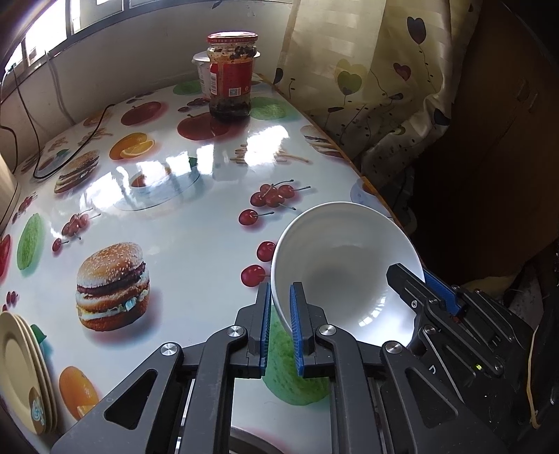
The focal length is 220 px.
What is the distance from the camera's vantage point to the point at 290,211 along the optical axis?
0.698 ft

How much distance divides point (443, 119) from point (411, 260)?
412 mm

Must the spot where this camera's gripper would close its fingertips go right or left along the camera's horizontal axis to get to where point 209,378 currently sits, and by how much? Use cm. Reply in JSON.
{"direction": "left", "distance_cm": 2.1}

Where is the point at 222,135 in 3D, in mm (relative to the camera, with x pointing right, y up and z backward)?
(-76, 134, -263)

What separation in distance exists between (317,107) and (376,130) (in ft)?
0.46

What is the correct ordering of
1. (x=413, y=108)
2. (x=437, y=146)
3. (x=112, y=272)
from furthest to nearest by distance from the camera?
(x=437, y=146)
(x=413, y=108)
(x=112, y=272)

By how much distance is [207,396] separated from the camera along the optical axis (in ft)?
0.15

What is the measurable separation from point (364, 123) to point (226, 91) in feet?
0.98

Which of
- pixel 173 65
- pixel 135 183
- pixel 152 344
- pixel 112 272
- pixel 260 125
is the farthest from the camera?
pixel 173 65

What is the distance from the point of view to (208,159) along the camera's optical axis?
237 millimetres

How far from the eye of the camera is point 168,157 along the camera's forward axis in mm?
233

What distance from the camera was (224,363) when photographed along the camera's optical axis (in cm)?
6.0

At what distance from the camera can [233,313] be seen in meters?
0.16

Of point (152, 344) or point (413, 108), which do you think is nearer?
point (152, 344)

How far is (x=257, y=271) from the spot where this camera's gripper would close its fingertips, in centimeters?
5.1

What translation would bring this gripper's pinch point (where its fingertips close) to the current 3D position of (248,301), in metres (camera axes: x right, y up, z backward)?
(-0.023, -0.019, -0.035)

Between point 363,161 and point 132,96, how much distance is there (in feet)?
1.81

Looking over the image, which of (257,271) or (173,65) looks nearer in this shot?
(257,271)

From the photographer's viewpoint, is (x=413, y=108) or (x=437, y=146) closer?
(x=413, y=108)

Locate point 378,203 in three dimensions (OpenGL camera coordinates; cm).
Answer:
(12.0, 3.6, -23.4)

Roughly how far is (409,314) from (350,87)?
1.299 ft

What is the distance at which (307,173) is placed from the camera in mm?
242

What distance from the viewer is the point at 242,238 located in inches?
7.56

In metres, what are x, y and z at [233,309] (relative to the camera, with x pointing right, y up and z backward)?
(-0.035, -0.060, -0.161)

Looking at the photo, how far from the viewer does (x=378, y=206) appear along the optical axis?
23.0 centimetres

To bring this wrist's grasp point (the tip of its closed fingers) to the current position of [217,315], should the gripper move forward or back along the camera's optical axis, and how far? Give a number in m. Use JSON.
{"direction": "forward", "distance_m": 0.026}

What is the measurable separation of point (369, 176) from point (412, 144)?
0.13 meters
